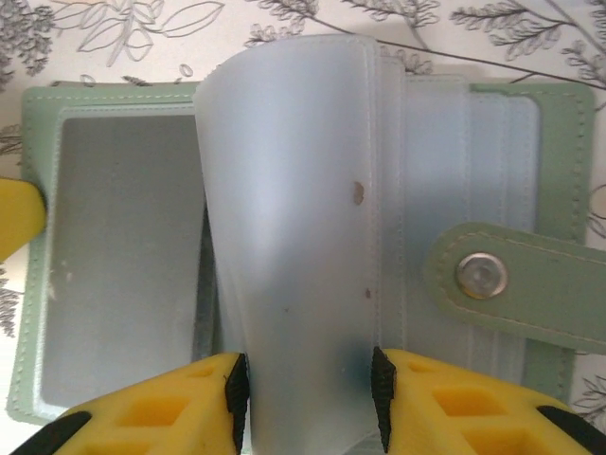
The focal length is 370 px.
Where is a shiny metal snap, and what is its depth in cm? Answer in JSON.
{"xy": [480, 272], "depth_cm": 9.5}
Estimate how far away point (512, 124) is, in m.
0.094
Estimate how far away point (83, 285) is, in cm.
11.8
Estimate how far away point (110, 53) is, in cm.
11.6
